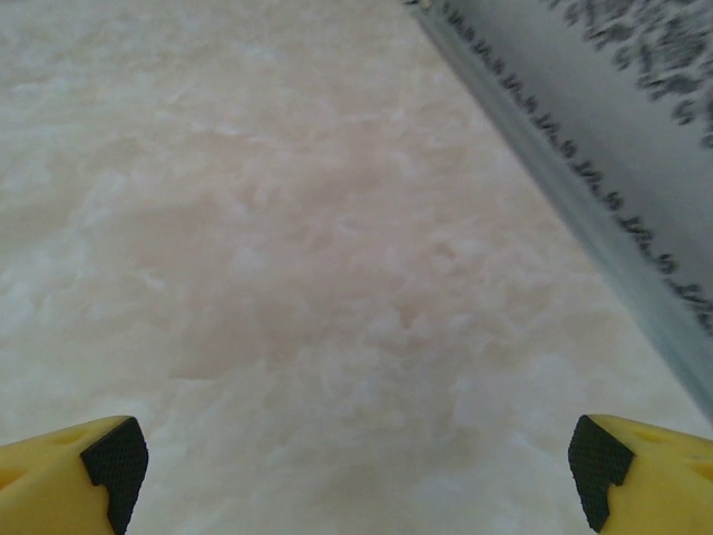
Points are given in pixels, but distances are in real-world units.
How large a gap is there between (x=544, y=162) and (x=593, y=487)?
29.0 centimetres

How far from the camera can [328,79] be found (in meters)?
0.332

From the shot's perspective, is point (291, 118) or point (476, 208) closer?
point (476, 208)

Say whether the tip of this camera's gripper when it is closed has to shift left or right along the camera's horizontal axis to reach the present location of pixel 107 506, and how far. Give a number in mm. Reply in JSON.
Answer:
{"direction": "left", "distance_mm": 47}

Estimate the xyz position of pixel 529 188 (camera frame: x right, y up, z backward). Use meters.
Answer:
(0.110, 0.053, -0.278)

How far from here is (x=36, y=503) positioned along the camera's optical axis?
0.064m

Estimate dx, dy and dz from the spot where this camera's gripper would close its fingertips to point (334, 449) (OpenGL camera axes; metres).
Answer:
(-0.010, -0.040, -0.093)

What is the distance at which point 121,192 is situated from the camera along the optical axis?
260 mm

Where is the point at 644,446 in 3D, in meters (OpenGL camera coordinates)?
(0.050, -0.030, -0.075)

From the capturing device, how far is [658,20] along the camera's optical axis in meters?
0.260

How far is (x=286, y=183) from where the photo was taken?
270 mm

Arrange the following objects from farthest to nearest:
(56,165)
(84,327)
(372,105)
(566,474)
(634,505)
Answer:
(372,105), (56,165), (84,327), (566,474), (634,505)

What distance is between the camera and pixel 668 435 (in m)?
0.079

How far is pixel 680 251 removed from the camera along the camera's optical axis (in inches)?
10.93

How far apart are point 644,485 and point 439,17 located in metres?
0.486

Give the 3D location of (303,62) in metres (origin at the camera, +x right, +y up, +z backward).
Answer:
(-0.042, 0.164, -0.342)

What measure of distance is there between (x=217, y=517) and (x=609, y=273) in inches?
9.10

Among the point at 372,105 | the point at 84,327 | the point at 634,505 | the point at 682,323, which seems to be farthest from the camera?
the point at 372,105

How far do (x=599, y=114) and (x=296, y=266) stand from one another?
248 millimetres

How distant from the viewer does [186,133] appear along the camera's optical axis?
0.291 m

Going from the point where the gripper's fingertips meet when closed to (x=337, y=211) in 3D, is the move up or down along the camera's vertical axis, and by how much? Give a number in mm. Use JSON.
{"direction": "up", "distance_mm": 71}

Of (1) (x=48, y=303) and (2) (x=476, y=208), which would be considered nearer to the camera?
(1) (x=48, y=303)

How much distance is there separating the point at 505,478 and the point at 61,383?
7.84 inches

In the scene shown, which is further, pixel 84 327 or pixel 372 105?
pixel 372 105

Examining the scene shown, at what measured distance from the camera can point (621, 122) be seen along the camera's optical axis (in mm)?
299

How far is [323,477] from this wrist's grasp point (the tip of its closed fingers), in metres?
0.100

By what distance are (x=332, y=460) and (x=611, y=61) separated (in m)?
0.310
